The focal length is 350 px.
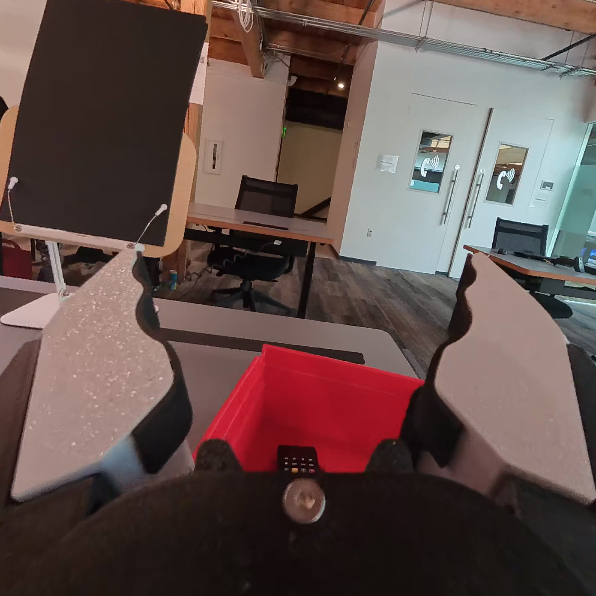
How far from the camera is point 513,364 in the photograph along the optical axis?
0.255 feet

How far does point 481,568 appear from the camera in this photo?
47mm

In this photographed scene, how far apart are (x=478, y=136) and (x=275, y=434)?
5.31 meters

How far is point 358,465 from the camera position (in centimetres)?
43.7

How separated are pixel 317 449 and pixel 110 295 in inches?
15.89

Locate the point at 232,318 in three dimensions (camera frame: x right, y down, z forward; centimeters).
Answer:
(-14.4, 4.1, 77.5)

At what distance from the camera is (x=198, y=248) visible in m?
4.26

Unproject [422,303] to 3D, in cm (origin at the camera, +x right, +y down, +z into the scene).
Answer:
(130.8, 3.1, 361.7)

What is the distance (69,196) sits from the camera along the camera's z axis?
23.44 inches

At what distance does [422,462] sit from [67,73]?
819mm

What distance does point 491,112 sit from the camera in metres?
4.37

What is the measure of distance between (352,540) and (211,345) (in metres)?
0.63

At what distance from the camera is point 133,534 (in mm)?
50

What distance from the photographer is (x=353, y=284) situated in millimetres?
3912

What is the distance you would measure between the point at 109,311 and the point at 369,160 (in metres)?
5.01

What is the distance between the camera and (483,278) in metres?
0.10

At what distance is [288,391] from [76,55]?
0.69 m

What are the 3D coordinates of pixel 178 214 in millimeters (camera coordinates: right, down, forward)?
(-214, -153, 611)
